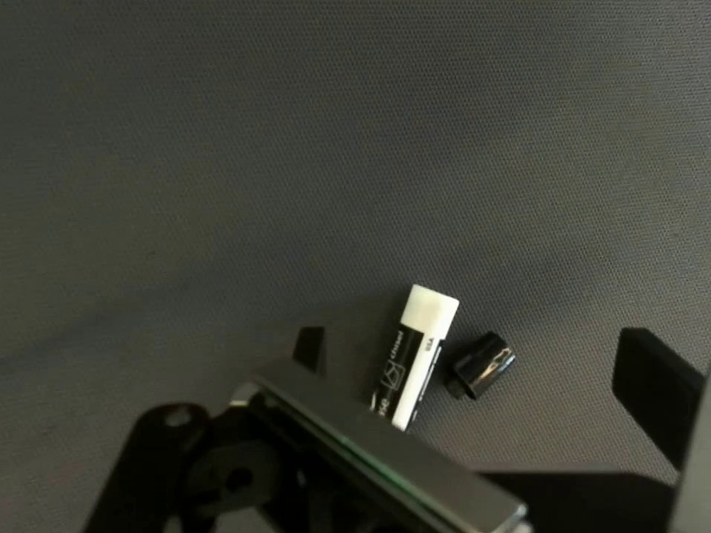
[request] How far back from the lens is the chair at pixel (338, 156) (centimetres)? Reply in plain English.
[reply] Maybe 20.3 centimetres.
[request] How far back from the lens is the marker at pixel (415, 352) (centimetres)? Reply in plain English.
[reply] Maybe 21.1 centimetres.
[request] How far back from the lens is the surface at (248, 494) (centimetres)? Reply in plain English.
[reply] Maybe 11.2 centimetres.
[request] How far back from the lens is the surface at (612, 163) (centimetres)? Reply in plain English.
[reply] Maybe 23.4 centimetres.
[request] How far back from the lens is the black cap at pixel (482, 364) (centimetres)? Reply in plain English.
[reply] Maybe 22.1 centimetres.
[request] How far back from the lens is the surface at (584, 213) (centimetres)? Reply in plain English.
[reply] Maybe 23.2 centimetres.
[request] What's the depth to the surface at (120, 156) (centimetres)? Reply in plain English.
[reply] It's roughly 18.3 centimetres from the lens.
